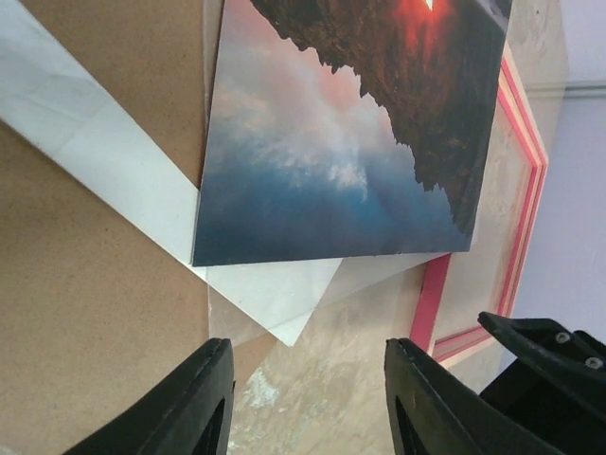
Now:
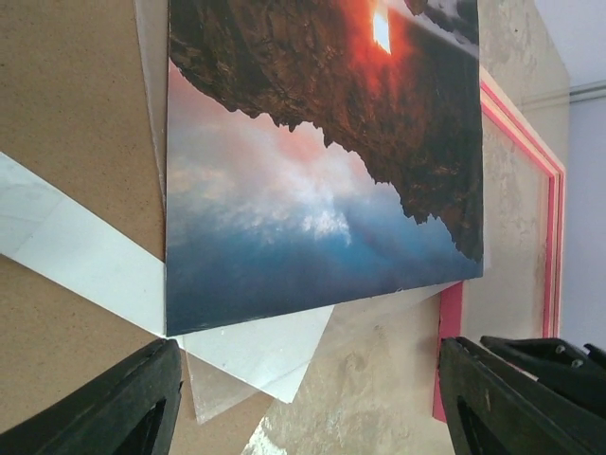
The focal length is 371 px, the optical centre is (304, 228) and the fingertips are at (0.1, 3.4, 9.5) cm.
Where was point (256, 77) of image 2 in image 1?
[309, 5]
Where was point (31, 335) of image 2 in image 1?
[64, 245]
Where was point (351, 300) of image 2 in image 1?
[358, 255]
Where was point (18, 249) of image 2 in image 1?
[59, 150]
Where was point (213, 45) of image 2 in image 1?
out of view
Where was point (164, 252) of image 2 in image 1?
[200, 178]
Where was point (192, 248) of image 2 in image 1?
[227, 179]
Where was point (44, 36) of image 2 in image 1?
out of view
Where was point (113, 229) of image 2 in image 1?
[153, 144]
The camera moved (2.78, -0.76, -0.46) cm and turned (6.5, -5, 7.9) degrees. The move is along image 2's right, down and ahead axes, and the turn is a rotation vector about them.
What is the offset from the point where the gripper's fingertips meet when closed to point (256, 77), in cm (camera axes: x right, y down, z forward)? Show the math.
Match in image 1: (309, 5)
Lens distortion: small
With the camera's turn undone = (309, 5) rotated by (-6.5, 5, -7.9) degrees = (314, 58)
Shift in x = 314 - 256 = 58 px
Pixels from centre = 314 - 304 = 10 px
Depth = (focal length * move right - pixels from centre * move ahead) / shift = (371 * 2.78 - 10 * (-0.46)) / 58 = (1031.38 - (-4.6)) / 58 = 1035.98 / 58 = 17.9 cm
Right of the camera = (x - centre x) * depth / focal length = (256 - 304) * 17.9 / 371 = -2.3 cm
Down from the camera = (y - centre y) * depth / focal length = (77 - 228) * 17.9 / 371 = -7.3 cm
Offset = (right, down, depth) - fingertips = (-2.3, -7.3, 17.9) - (0.1, 3.4, 9.5) = (-2.4, -10.7, 8.4) cm
Between the fingers? no
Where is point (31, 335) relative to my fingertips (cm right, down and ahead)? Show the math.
Match in image 1: (64, 245)
Lens distortion: small
With the camera's turn undone = (64, 245) rotated by (-6.5, 5, -7.9) degrees = (111, 315)
Shift in x = 111 - 31 = 80 px
Pixels from centre = 111 - 304 = -193 px
Depth = (focal length * move right - pixels from centre * move ahead) / shift = (371 * 2.78 - (-193) * (-0.46)) / 80 = (1031.38 - 88.78) / 80 = 942.6 / 80 = 11.8 cm
Right of the camera = (x - centre x) * depth / focal length = (31 - 304) * 11.8 / 371 = -8.7 cm
Down from the camera = (y - centre y) * depth / focal length = (335 - 228) * 11.8 / 371 = 3.4 cm
Offset = (right, down, depth) - fingertips = (-8.7, 3.4, 11.8) - (0.1, 3.4, 9.5) = (-8.8, 0.0, 2.3) cm
Between the fingers? no
